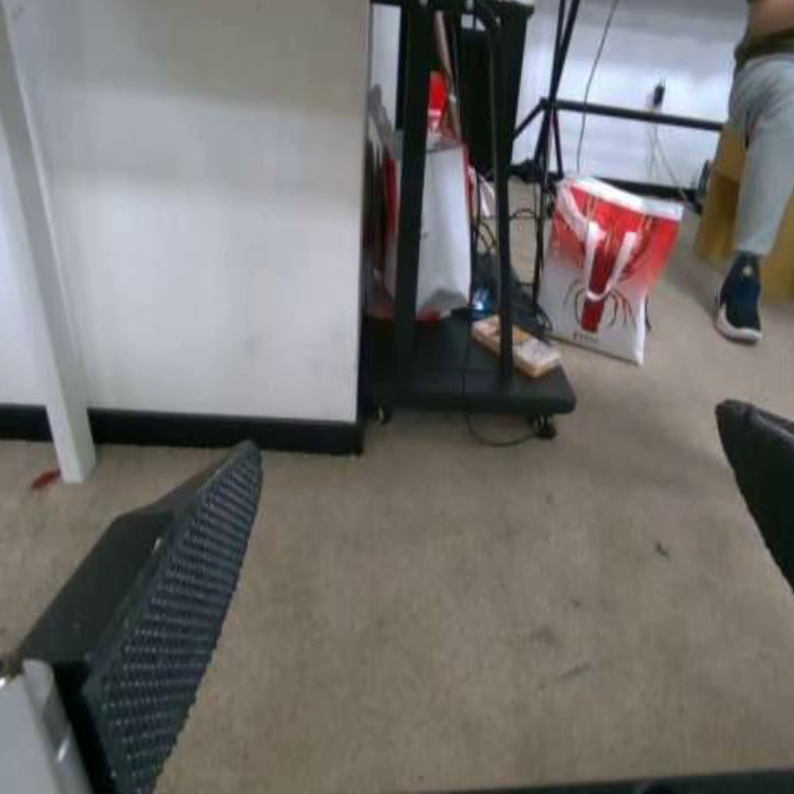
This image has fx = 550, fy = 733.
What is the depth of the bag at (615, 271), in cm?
126.8
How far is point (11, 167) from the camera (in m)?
0.653
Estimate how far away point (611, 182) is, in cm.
287.7
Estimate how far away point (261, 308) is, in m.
0.854
